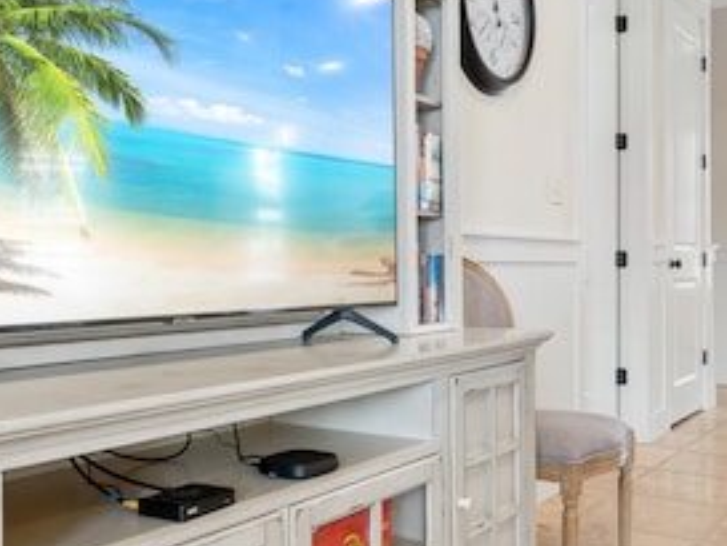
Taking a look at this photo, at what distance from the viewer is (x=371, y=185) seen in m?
1.99

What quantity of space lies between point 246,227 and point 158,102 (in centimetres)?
29

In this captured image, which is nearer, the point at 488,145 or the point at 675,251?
the point at 488,145

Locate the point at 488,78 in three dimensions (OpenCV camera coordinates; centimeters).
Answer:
(40, -62, 280)

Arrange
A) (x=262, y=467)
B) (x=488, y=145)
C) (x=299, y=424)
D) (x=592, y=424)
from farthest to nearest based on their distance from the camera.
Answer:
(x=488, y=145), (x=592, y=424), (x=299, y=424), (x=262, y=467)

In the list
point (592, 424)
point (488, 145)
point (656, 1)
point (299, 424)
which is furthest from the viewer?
point (656, 1)

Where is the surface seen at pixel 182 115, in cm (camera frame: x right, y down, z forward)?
(-31, -27, 157)

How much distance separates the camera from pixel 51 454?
1093 millimetres

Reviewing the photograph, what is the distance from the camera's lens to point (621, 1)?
425cm

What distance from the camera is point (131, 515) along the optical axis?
1.34 meters

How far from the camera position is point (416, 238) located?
7.15ft

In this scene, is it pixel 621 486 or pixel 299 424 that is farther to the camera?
pixel 621 486

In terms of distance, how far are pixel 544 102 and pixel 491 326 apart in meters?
1.04

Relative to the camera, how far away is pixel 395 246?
6.73 feet

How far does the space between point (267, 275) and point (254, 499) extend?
0.48 m

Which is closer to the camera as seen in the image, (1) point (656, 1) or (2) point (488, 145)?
(2) point (488, 145)

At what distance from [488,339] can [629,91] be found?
2668mm

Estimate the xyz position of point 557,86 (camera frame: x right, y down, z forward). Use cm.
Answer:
(74, -70, 329)

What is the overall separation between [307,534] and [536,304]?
6.01 ft

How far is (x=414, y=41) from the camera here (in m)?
2.11

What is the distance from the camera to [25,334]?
4.51 feet

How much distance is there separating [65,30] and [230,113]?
0.35 metres

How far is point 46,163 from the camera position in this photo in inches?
53.6
